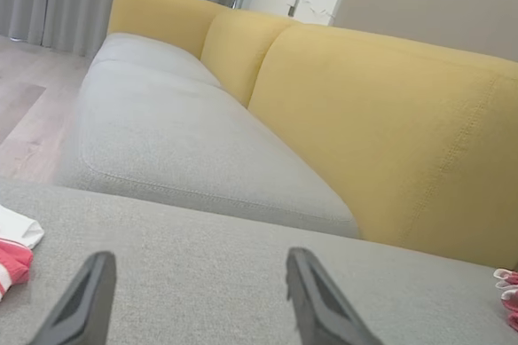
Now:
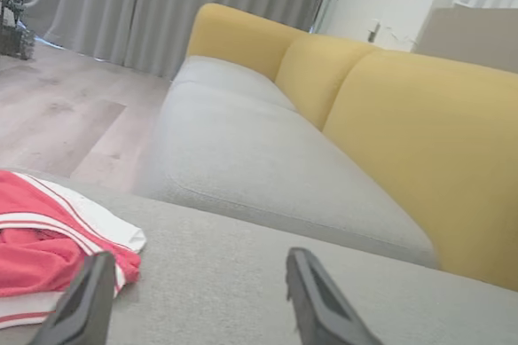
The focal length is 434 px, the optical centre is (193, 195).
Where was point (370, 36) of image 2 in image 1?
[290, 11]
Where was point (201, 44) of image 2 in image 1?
[122, 21]
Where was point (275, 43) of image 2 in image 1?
[198, 18]
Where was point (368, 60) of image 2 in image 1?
[288, 34]
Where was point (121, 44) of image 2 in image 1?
[37, 23]
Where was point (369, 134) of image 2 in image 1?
[291, 108]
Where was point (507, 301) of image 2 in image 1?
[420, 264]
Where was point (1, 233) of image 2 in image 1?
out of view
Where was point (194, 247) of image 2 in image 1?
[101, 236]
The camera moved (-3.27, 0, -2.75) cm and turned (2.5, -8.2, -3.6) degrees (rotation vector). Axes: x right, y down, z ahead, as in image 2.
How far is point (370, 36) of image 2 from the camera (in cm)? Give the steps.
Same point in image 1: (290, 11)
Lens distortion: small
With the camera's turn undone = (290, 11) rotated by (-2.5, 8.2, 3.6) degrees = (367, 34)
Disparity in x = 367 - 370 = -3 px, too small to triangulate
Estimated depth ≈ 223.5 cm
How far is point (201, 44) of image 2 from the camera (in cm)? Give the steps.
Same point in image 1: (122, 21)
Lens distortion: small
With the camera's turn undone = (122, 21) rotated by (-2.5, 8.2, 3.6) degrees = (195, 42)
Disparity in x = 195 - 201 = -6 px, too small to triangulate
Estimated depth ≈ 278.8 cm
